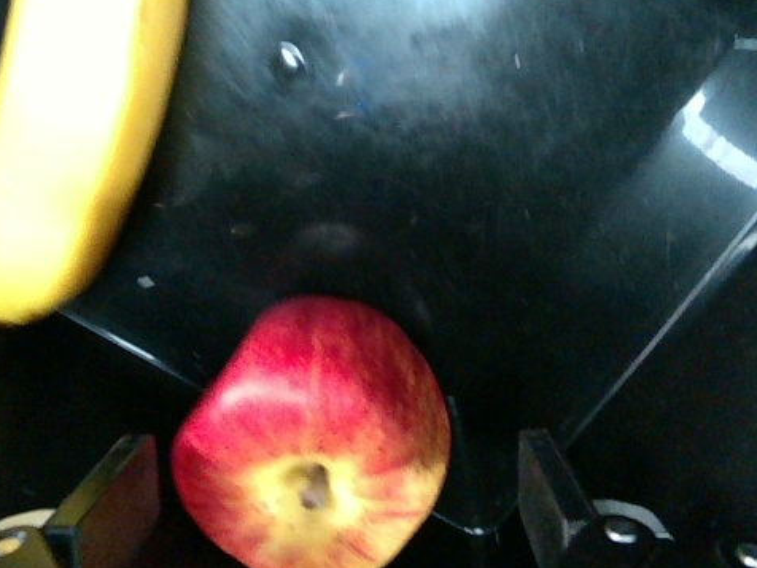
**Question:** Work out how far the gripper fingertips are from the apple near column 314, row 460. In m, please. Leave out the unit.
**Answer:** 0.018

